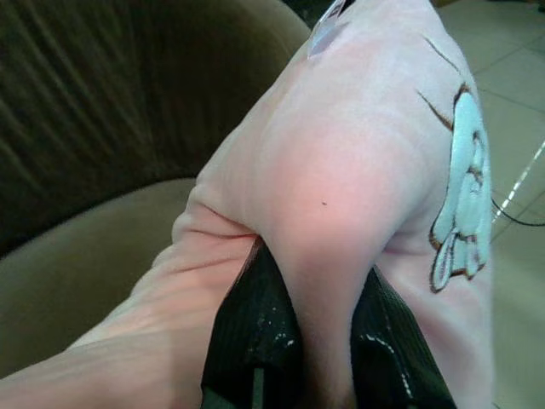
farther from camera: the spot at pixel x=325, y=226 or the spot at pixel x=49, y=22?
the spot at pixel x=49, y=22
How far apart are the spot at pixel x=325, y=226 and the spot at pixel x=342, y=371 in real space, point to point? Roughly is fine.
3 cm
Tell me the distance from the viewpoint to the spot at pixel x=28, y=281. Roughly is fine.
47 cm
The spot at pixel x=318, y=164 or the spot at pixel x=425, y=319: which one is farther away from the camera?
the spot at pixel x=425, y=319
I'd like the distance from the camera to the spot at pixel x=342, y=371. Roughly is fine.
6 cm
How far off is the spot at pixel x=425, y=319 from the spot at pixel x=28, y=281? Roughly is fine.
54 cm
